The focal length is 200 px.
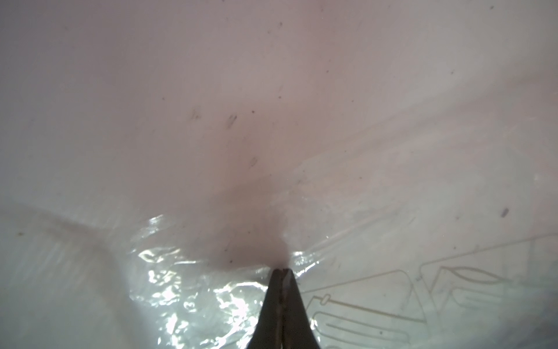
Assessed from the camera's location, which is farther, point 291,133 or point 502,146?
point 502,146

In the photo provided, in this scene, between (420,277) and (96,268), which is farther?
(420,277)

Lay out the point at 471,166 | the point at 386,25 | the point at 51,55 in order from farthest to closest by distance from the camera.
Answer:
the point at 471,166, the point at 386,25, the point at 51,55

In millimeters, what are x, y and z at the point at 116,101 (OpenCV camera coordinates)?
(-58, -24, 70)

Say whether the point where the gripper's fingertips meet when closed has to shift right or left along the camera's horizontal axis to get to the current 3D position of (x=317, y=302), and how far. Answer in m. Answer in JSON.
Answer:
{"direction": "right", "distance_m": 0.020}

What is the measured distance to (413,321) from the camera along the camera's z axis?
120 mm

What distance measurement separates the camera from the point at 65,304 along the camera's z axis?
3.05 inches

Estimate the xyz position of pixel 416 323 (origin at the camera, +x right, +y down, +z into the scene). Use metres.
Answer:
(0.086, 0.088, 0.121)

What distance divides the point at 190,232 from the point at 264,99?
0.061 meters

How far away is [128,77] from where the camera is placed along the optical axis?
2.72 inches

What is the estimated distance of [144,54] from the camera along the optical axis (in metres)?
0.069

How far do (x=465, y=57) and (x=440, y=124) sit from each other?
0.032 meters

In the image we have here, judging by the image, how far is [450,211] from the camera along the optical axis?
0.110 metres

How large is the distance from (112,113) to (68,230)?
0.045m

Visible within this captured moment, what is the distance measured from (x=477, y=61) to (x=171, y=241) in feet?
0.542

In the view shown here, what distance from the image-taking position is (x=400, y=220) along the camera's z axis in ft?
0.343

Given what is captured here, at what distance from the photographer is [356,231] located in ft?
0.330

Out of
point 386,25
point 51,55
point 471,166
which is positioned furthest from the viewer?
point 471,166

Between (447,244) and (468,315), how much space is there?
0.059 metres

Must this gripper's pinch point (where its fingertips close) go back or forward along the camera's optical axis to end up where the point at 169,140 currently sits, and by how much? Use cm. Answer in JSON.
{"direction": "back", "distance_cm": 2.0}

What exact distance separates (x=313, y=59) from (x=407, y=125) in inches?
2.16

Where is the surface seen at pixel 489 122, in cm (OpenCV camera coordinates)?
(11.3, -2.5, 10.4)

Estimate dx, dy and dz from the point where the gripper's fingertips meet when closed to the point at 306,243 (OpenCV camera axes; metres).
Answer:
(0.013, -0.017, 0.001)

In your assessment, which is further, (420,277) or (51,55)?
(420,277)

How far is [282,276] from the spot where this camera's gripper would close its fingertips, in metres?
0.010

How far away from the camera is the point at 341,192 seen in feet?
0.312

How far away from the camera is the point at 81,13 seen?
0.209 ft
